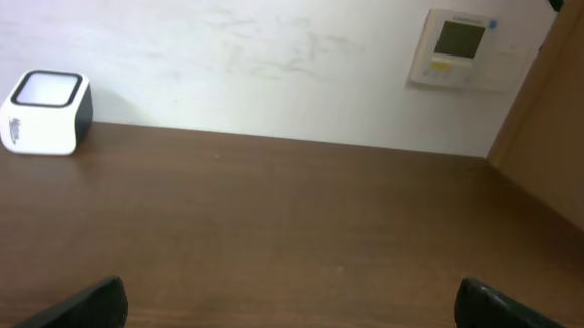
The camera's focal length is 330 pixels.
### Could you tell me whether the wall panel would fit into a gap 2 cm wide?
nope

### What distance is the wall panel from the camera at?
roughly 62.6 cm

